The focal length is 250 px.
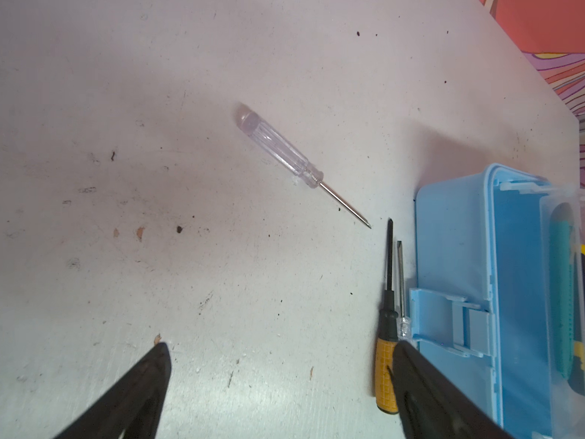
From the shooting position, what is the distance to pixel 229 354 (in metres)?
0.17

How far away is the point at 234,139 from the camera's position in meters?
0.18

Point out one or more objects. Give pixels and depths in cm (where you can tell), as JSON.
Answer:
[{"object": "orange screwdriver", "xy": [385, 369], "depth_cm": 22.8}, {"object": "clear screwdriver", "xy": [279, 152]}, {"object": "thin screwdriver", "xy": [400, 283], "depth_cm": 26.0}]

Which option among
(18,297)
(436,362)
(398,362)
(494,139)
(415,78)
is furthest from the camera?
(494,139)

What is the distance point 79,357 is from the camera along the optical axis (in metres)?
0.13

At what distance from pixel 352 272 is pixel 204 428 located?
157 millimetres

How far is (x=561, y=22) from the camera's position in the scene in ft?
1.45

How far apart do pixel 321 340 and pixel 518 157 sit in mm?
449

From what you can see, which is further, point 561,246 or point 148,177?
point 561,246

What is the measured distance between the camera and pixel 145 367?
3.03 inches

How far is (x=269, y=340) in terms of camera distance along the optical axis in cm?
18.9

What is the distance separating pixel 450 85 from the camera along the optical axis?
335 millimetres

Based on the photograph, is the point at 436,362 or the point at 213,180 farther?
the point at 436,362

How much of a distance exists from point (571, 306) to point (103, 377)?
1.294 feet

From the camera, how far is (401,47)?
0.29 m

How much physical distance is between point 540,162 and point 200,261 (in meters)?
0.60

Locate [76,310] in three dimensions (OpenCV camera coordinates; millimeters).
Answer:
(-119, 47, 132)

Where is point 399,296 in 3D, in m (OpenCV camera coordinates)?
(0.108, 0.073, 0.263)
